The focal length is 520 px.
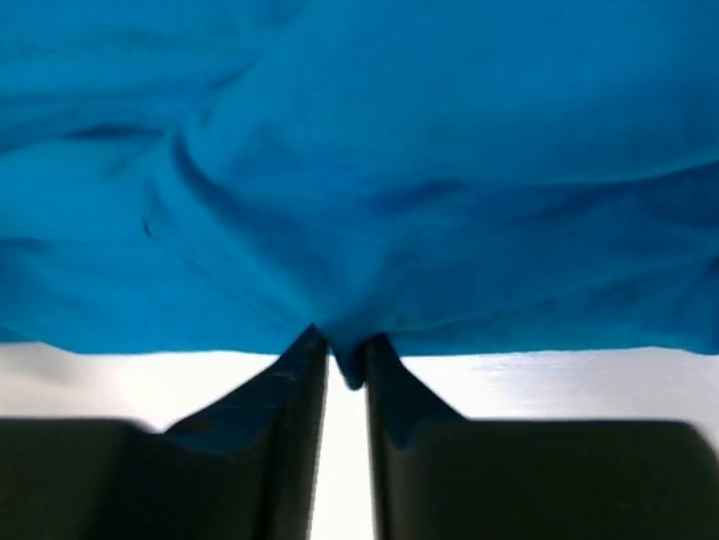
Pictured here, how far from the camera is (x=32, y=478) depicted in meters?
0.036

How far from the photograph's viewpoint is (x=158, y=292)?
18.4cm

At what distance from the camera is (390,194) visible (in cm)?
13.2

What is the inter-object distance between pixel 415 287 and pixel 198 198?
0.067 metres

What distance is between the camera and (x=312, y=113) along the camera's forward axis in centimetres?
12.2

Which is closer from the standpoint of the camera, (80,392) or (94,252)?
(94,252)

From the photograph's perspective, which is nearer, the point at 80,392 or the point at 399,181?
the point at 399,181

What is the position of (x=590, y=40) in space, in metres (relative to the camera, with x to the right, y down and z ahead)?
(0.047, -0.046, 0.103)

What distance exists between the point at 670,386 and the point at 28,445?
0.161 m

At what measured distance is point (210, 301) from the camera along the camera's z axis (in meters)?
0.177

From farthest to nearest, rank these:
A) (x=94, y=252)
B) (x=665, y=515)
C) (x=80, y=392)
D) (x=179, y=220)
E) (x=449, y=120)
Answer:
(x=80, y=392), (x=94, y=252), (x=179, y=220), (x=449, y=120), (x=665, y=515)

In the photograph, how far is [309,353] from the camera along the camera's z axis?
0.428 ft

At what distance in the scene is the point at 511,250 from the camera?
13.2 centimetres

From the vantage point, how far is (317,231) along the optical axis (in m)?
0.144

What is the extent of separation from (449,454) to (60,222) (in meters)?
0.182

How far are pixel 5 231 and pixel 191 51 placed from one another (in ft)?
0.368

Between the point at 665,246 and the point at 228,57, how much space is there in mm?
125

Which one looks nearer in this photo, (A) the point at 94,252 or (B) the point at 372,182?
(B) the point at 372,182

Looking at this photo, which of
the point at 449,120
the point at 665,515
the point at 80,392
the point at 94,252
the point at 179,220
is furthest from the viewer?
the point at 80,392

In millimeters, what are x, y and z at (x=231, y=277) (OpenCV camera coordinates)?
(-39, 2, 159)

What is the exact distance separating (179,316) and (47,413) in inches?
5.90

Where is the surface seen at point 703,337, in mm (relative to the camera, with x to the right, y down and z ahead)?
(84, 17, 125)

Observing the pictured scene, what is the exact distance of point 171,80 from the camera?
0.156 metres
